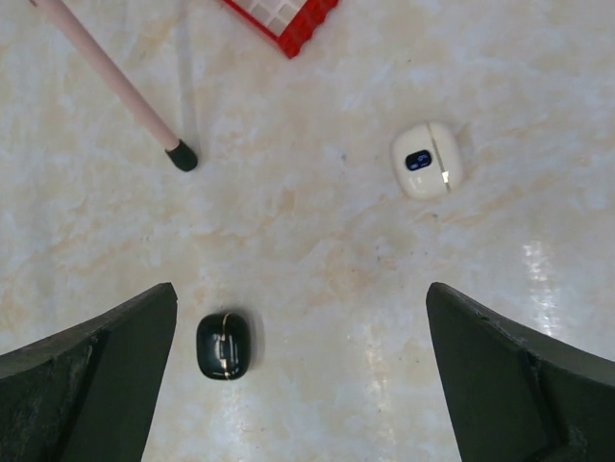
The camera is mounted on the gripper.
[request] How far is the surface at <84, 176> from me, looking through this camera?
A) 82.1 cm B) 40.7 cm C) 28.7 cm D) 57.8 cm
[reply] B
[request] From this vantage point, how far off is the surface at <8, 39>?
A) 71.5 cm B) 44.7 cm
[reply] B
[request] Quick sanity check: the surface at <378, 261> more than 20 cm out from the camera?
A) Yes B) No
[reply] A
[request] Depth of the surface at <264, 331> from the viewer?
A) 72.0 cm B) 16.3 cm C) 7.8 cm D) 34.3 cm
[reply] D
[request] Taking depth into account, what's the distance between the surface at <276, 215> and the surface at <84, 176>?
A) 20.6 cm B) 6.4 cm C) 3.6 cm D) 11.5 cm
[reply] A
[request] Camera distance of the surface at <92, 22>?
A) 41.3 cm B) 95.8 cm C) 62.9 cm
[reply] A
